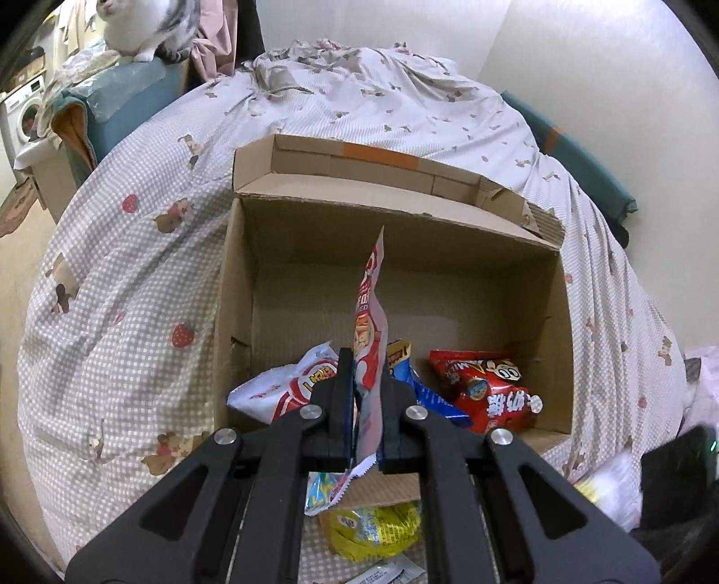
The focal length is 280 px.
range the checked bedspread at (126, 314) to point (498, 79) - 1.867 m
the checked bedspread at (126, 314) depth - 0.201 m
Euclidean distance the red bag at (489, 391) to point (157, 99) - 0.668 m
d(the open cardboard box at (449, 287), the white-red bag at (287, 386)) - 0.203 m
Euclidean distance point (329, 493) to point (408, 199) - 0.214 m
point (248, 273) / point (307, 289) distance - 0.062 m
